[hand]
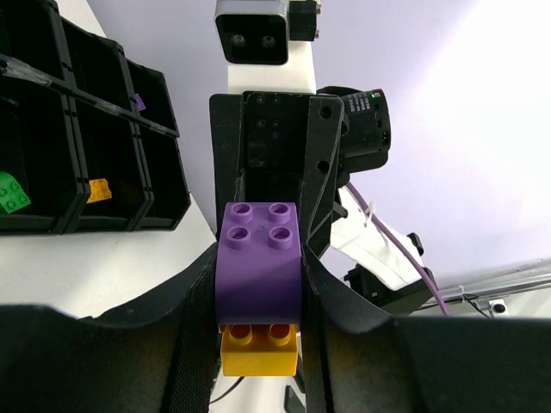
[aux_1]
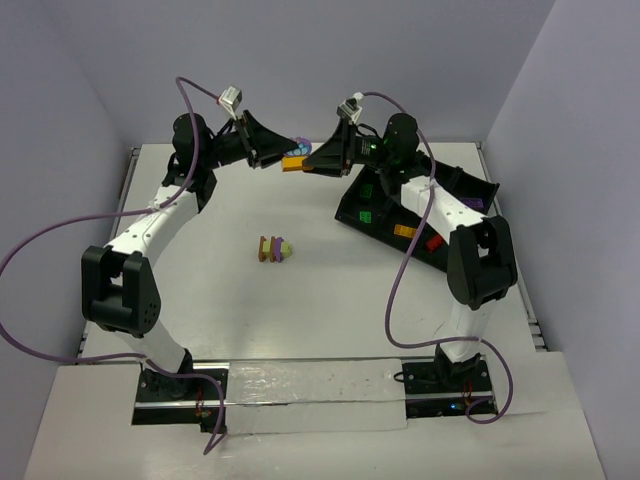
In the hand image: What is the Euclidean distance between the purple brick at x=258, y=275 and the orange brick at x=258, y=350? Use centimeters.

I get 3.5 centimetres.

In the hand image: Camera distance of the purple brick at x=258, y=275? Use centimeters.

12.0 centimetres from the camera.

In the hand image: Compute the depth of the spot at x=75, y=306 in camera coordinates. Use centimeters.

Somewhere near 44.1 centimetres.

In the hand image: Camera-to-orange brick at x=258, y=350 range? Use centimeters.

That's 13.2 centimetres.

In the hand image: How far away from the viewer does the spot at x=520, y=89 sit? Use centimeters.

Approximately 65.7 centimetres.

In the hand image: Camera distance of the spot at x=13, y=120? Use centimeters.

42.4 centimetres.

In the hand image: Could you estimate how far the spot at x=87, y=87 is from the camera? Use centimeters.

About 54.9 centimetres.

